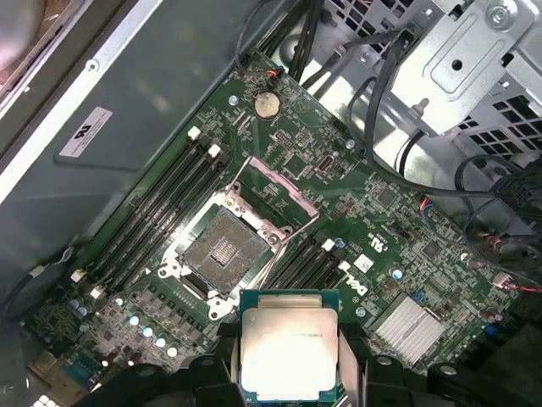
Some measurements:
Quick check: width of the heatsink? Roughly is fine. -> 4 cm.
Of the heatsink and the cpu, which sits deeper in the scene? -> The heatsink.
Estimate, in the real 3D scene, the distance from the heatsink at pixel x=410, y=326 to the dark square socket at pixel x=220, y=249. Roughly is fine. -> 17 cm.
